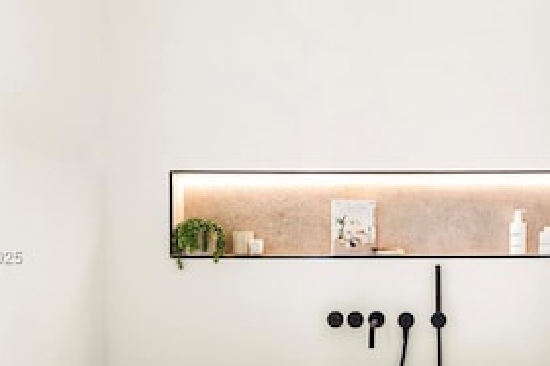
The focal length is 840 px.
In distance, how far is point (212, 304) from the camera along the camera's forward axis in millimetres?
3380

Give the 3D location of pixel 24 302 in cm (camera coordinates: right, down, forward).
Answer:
(-78, 38, 275)

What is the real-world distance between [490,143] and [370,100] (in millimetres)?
506

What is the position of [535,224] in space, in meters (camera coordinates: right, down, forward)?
(1.07, 0.16, 3.34)

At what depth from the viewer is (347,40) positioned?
339 centimetres

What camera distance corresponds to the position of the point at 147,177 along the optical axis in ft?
11.4

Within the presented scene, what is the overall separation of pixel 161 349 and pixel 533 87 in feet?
5.94

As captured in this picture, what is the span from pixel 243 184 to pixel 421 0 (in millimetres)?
1033

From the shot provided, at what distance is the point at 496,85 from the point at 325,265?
0.98 meters

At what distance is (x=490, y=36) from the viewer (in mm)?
3300

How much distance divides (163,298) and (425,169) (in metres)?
1.17

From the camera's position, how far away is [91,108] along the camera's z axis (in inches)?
132

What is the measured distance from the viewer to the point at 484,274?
3.23m

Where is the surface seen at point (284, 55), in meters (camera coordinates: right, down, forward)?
(0.05, -0.50, 3.43)

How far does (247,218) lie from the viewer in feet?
11.5

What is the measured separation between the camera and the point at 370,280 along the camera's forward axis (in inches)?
130

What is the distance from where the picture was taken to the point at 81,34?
3.29 m

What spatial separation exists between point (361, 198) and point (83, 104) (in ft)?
3.66
